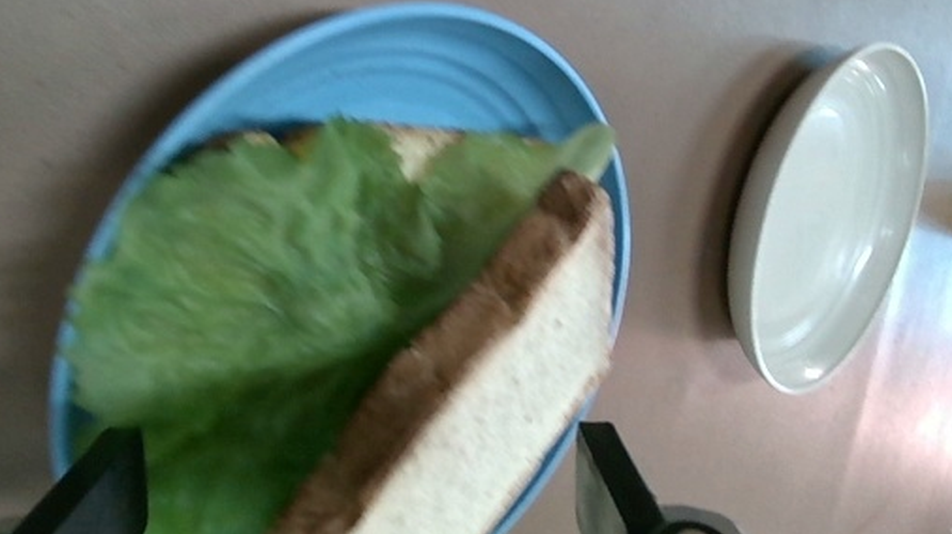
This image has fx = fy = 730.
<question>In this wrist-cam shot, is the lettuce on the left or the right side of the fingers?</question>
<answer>left</answer>
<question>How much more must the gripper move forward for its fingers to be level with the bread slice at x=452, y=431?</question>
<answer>0.8 centimetres</answer>
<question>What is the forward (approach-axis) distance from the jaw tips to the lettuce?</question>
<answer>1.3 centimetres</answer>
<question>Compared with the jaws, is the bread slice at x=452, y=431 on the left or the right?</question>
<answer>right</answer>
